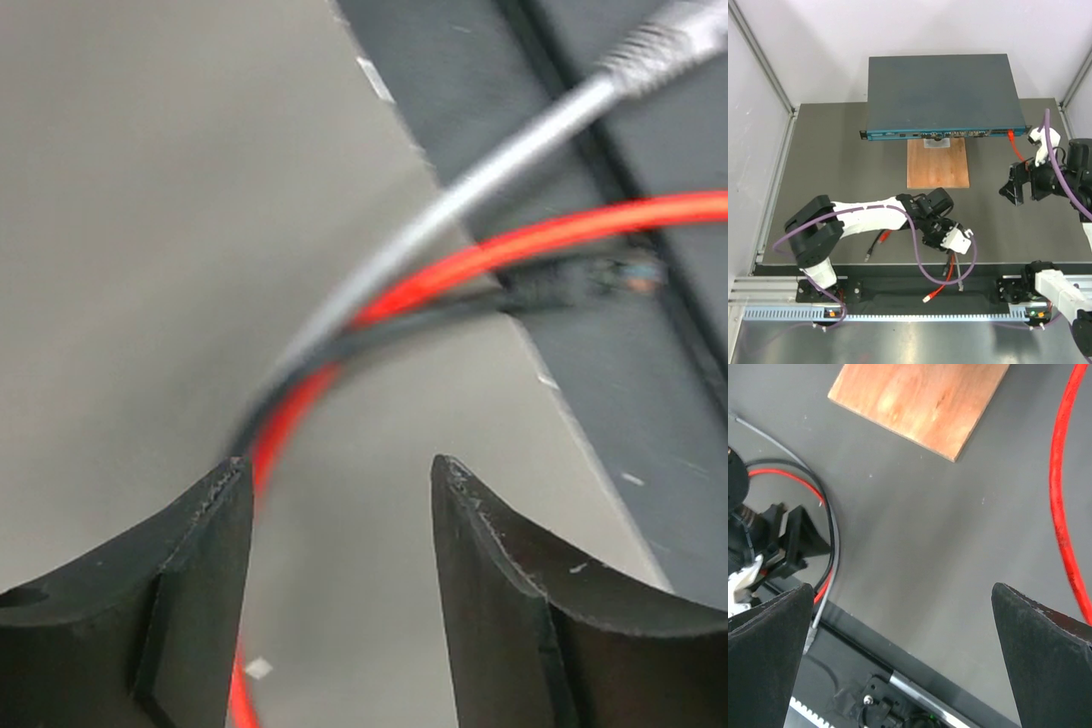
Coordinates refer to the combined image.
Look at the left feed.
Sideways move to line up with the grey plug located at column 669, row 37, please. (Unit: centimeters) 7 cm to the right
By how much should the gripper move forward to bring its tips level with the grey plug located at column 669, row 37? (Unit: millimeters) approximately 78 mm
